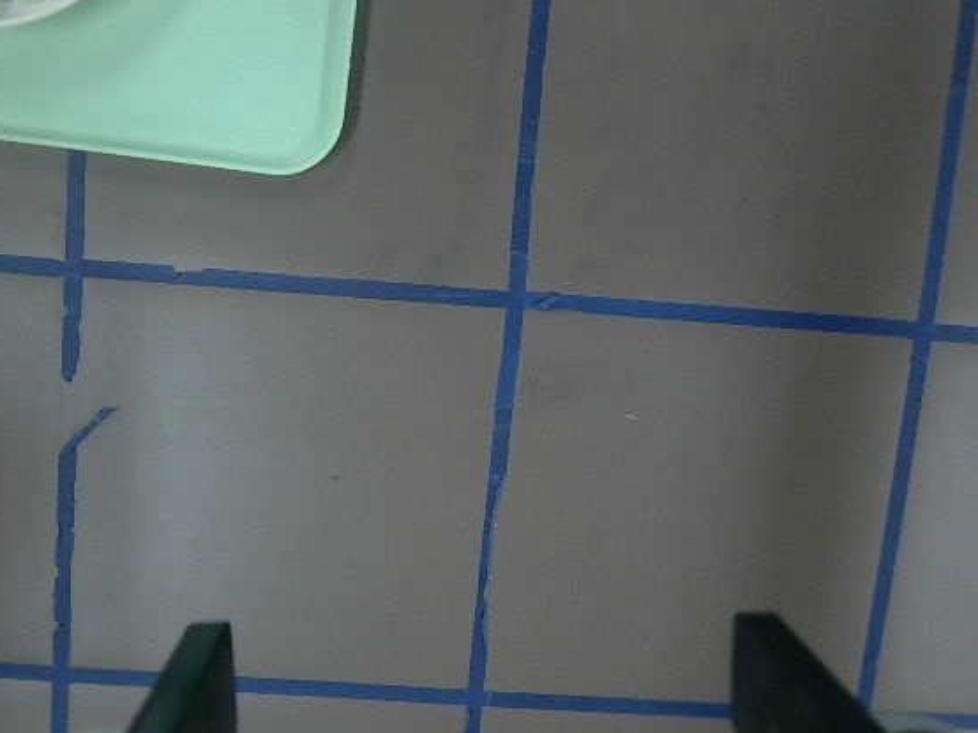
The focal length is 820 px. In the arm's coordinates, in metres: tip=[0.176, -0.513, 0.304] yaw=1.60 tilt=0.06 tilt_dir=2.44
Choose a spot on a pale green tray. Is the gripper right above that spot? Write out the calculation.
Pale green tray: at (207, 57)
Where the gripper would land: (421, 412)
Error right in the picture ≈ -0.110 m
Error up in the picture ≈ 0.195 m
Picture right, in the arm's axes = (cos(yaw), sin(yaw)) = (cos(1.60), sin(1.60)) = (-0.029, 1.000)
Picture up, in the arm's axes = (-sin(yaw), cos(yaw)) = (-1.000, -0.029)
Move = error right * picture right + error up * picture up = -0.110 * (-0.029, 1.000) + 0.195 * (-1.000, -0.029) = (-0.192, -0.116) m
Goal = tip + move = (0.176, -0.513) + (-0.192, -0.116) = (-0.016, -0.629) m
Length of the move = sqrt((-0.192)^2 + (-0.116)^2) = 0.224 m
Lined up (within 0.02 m)? 0.224 >= 0.02, so no
